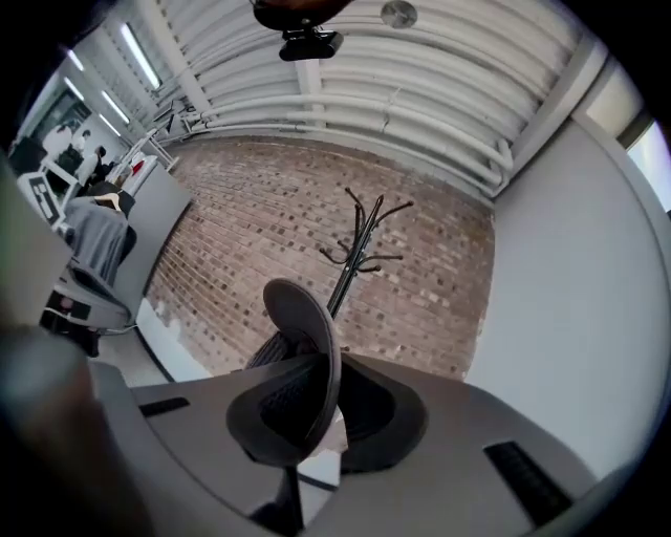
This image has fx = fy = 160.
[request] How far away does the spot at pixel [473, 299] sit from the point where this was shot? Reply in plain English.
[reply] Maybe 0.94 m.
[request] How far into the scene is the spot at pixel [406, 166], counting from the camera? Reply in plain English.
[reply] Its depth is about 1.31 m.
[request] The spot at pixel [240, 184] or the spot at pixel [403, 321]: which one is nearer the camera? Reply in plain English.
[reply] I'd say the spot at pixel [403, 321].
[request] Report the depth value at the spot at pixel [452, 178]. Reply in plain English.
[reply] About 1.25 m from the camera.
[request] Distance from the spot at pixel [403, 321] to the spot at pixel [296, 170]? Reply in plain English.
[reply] Roughly 1.54 m in a straight line.
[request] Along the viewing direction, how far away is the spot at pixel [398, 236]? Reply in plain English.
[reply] About 1.10 m from the camera.
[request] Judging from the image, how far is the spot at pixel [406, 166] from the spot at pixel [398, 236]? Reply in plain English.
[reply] approx 0.83 m
